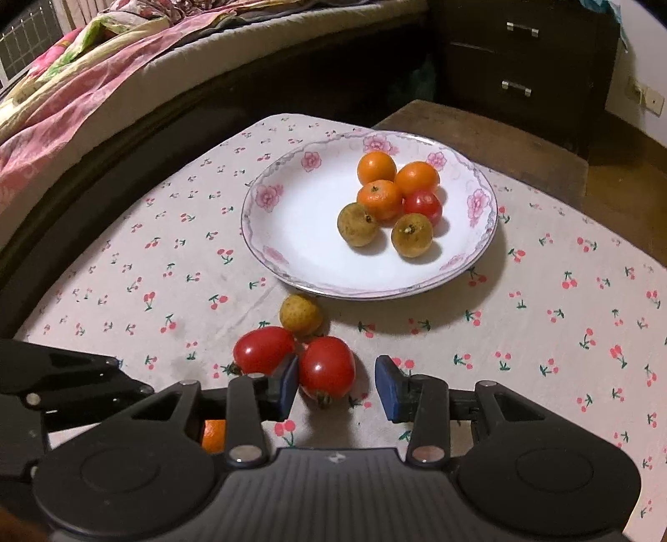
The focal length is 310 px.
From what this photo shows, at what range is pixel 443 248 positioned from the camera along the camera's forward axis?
20.3cm

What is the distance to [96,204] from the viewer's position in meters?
0.282

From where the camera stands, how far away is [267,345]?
15.6 cm

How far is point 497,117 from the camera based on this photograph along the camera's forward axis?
2.537 feet

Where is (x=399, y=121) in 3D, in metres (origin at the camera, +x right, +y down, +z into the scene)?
(0.083, -0.222, 0.363)

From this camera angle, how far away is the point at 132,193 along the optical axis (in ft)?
1.042

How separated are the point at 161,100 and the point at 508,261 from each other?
0.423 metres

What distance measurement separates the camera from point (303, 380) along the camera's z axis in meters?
0.142

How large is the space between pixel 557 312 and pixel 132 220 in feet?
1.330

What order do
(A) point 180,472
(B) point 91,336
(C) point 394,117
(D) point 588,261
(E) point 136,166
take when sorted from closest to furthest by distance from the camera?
(A) point 180,472, (D) point 588,261, (B) point 91,336, (E) point 136,166, (C) point 394,117

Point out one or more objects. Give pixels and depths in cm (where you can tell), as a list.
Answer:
- yellow longan (300, 313): 17.6 cm
- flowered white plate (300, 233): 23.1 cm
- pink quilt (84, 84)
- dark wooden stool (479, 133): 33.1 cm

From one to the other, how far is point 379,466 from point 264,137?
38.7 centimetres

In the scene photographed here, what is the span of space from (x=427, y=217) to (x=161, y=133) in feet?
1.123

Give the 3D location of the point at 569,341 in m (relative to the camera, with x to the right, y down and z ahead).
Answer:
(0.150, 0.033, 0.158)

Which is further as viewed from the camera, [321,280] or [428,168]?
[428,168]

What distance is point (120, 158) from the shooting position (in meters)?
0.287

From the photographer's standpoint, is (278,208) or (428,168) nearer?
(428,168)

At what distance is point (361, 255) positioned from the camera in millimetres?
213
